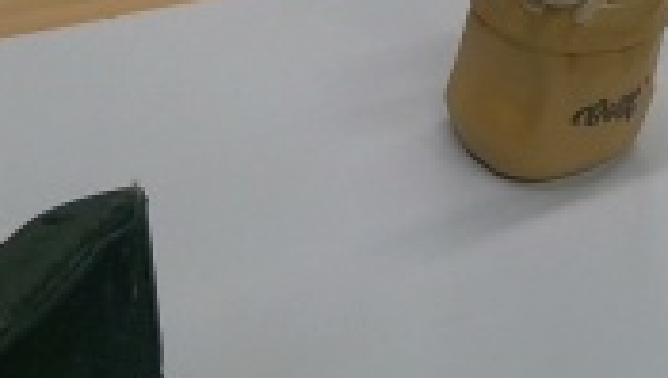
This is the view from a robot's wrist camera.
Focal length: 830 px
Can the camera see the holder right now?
Yes
